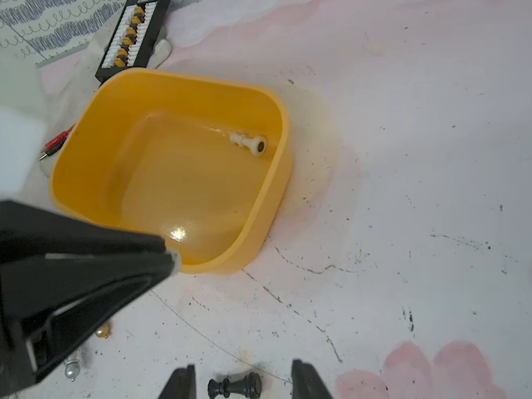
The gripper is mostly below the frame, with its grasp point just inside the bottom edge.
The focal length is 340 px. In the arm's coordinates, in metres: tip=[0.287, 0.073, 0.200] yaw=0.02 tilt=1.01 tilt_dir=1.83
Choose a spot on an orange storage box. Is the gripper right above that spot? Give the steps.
Orange storage box: pixel (153, 171)
Where the gripper would land: (327, 388)
Error right in the picture ≈ -0.170 m
Error up in the picture ≈ 0.202 m
Picture right, in the arm's axes = (cos(yaw), sin(yaw)) = (cos(0.02), sin(0.02)) = (1.000, 0.020)
Picture up, in the arm's axes = (-sin(yaw), cos(yaw)) = (-0.020, 1.000)
Move = error right × picture right + error up × picture up = -0.170 × (1.000, 0.020) + 0.202 × (-0.020, 1.000) = (-0.174, 0.199) m
Goal = tip + move = (0.287, 0.073) + (-0.174, 0.199) = (0.113, 0.272) m
Length of the move = √((-0.174)² + 0.199²) = 0.264 m
Lined up (within 0.02 m)? 0.264 ≥ 0.02, so no
